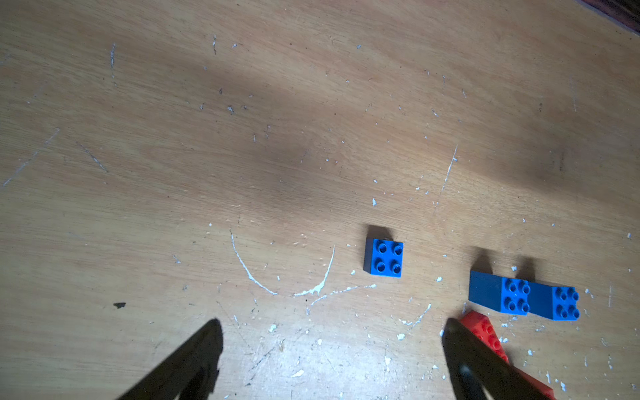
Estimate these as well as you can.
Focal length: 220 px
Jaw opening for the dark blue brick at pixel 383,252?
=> 3.6 cm
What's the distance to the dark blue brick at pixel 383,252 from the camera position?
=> 21.7 cm
